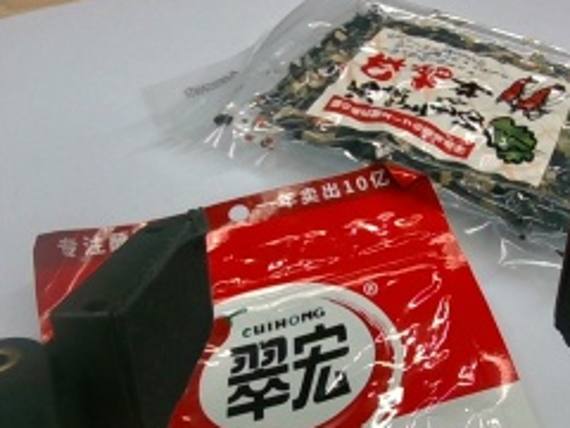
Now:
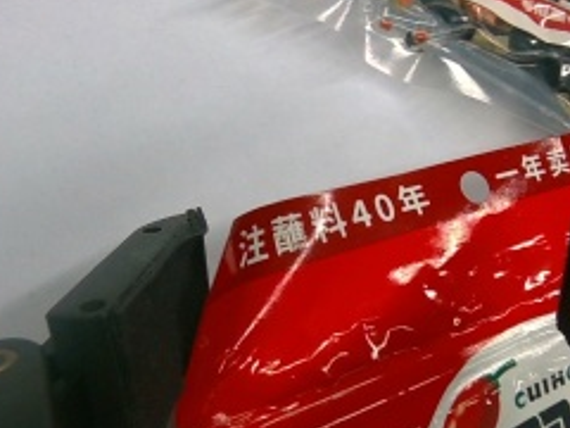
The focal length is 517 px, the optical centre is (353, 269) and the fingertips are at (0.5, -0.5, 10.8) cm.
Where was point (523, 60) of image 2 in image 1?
[336, 144]
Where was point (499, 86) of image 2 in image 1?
[320, 162]
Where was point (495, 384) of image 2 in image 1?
[229, 321]
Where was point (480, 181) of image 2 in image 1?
[244, 210]
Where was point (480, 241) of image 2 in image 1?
[235, 242]
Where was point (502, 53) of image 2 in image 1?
[319, 142]
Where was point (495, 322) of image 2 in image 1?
[238, 287]
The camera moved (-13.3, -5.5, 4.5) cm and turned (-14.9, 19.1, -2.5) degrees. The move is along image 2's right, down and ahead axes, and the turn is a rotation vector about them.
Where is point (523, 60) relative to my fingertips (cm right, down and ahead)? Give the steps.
Same point in image 1: (336, 144)
Lens distortion: small
Without the rotation = (336, 144) rotated by (14.9, -19.1, 2.5) degrees = (151, -34)
Shift in x = 151 - 523 = -372 px
Pixels from centre = 151 - 353 = -202 px
Depth = (focal length * move right - pixels from centre * move ahead) / shift = (517 * (-13.3) - (-202) * 4.5) / (-372) = (-6876.1 - (-909)) / (-372) = -5967.1 / (-372) = 16.0 cm
Right of the camera = (x - centre x) * depth / focal length = (523 - 353) * 16.0 / 517 = 5.3 cm
Down from the camera = (y - centre y) * depth / focal length = (60 - 269) * 16.0 / 517 = -6.5 cm
Offset = (right, down, depth) - fingertips = (5.3, -6.5, 16.0) - (0.5, -0.5, 10.8) = (4.8, -6.0, 5.2) cm
Would the fingertips close on that exact spot? no
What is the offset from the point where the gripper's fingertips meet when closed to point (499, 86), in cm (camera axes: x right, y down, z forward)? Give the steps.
Same point in image 1: (320, 162)
Lens distortion: small
Without the rotation = (320, 162) rotated by (14.9, -19.1, 2.5) degrees = (131, -14)
Shift in x = 131 - 499 = -368 px
Pixels from centre = 131 - 353 = -222 px
Depth = (focal length * move right - pixels from centre * move ahead) / shift = (517 * (-13.3) - (-222) * 4.5) / (-368) = (-6876.1 - (-999)) / (-368) = -5877.1 / (-368) = 16.0 cm
Right of the camera = (x - centre x) * depth / focal length = (499 - 353) * 16.0 / 517 = 4.5 cm
Down from the camera = (y - centre y) * depth / focal length = (86 - 269) * 16.0 / 517 = -5.7 cm
Offset = (right, down, depth) - fingertips = (4.5, -5.7, 16.0) - (0.5, -0.5, 10.8) = (4.0, -5.2, 5.2) cm
Would the fingertips close on that exact spot? no
